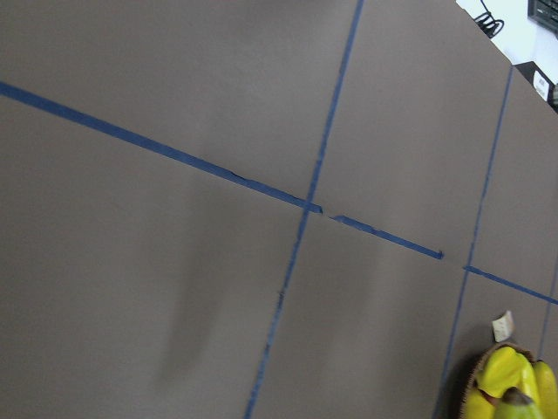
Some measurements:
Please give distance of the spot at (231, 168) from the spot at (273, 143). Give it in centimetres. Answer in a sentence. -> The 3D distance between the spot at (231, 168) and the spot at (273, 143) comes to 6.1cm.
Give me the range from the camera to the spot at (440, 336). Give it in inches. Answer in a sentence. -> Looking through the camera, the spot at (440, 336) is about 26.7in away.
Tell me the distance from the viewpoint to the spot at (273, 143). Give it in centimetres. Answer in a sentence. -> The camera sees the spot at (273, 143) at a depth of 45.4cm.
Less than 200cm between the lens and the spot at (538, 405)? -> yes
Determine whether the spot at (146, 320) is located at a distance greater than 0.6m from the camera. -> no
